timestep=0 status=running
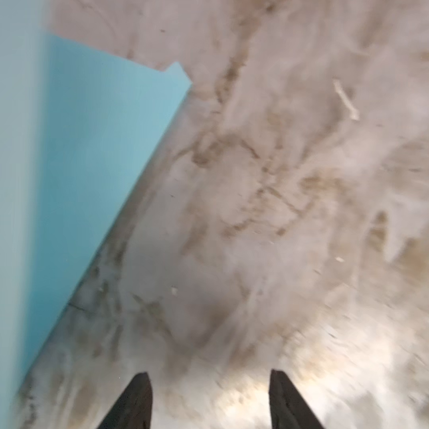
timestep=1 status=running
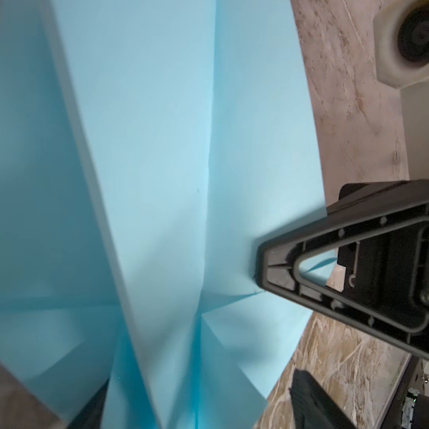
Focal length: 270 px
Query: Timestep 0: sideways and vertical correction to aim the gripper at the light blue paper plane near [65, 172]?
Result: left: 0.069 meters, up: 0.056 meters
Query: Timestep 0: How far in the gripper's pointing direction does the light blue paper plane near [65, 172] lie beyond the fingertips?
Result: 0.070 meters
